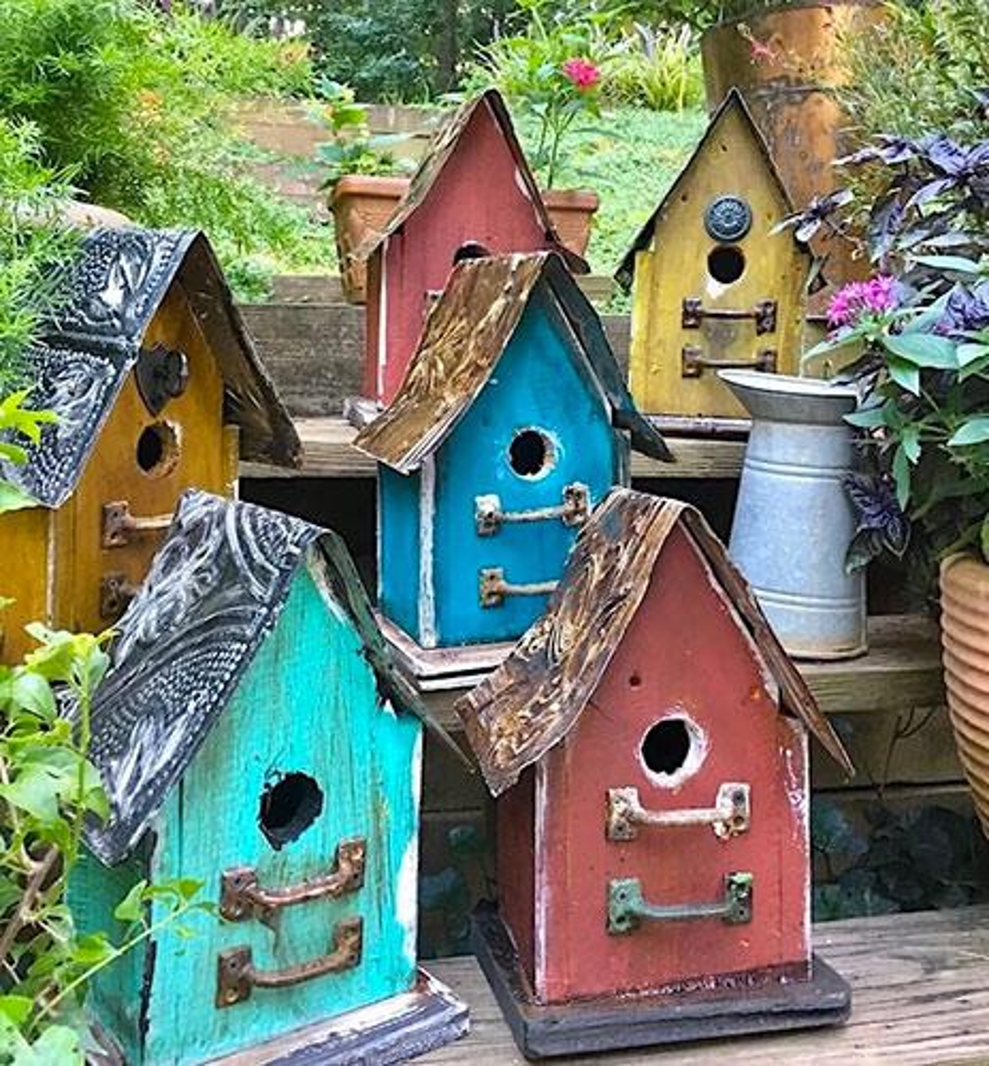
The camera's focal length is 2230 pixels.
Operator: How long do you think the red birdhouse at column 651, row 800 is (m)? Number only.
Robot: 0.429
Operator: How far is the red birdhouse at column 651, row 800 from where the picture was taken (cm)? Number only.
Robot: 175.5
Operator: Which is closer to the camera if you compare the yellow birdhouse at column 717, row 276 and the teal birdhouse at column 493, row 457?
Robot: teal birdhouse
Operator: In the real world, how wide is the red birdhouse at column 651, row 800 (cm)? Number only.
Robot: 27.3
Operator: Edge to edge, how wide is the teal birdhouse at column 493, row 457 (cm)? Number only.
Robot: 22.9
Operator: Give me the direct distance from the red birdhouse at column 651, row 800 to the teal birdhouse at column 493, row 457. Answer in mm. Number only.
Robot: 359
